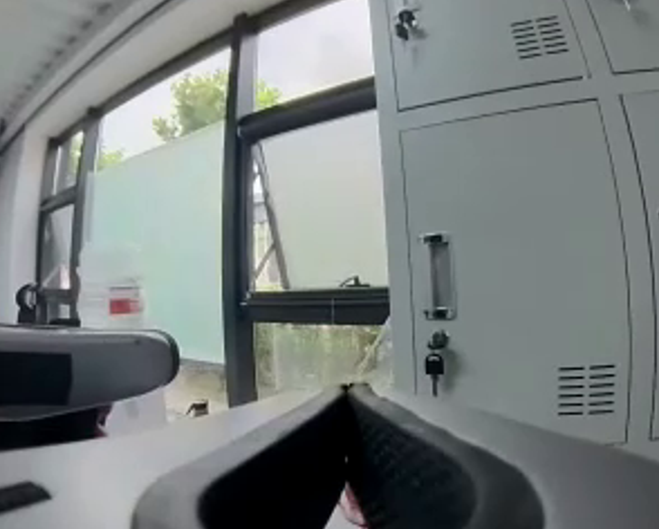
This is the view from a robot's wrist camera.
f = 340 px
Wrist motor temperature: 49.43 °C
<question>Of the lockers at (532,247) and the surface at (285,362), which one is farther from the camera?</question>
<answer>The surface at (285,362).</answer>
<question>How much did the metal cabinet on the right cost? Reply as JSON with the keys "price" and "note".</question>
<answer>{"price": null, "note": "The photo can't show what the cabinet cost."}</answer>
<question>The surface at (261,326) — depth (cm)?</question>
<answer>151.4 centimetres.</answer>
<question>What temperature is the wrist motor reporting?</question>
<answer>The wrist motor is reporting 49.43 °C.</answer>
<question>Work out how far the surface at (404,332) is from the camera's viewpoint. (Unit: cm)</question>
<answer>42.6 centimetres.</answer>
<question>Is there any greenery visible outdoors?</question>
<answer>Yes, there is.</answer>
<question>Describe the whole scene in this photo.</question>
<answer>The view is of a room with large dark-framed windows, with greenery outside, and pale metal cabinets on the right. Two dark gripper fingers meet at the bottom of the picture. A rounded grey and black object is on the left.</answer>
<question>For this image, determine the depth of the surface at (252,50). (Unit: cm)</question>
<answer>150.8 centimetres.</answer>
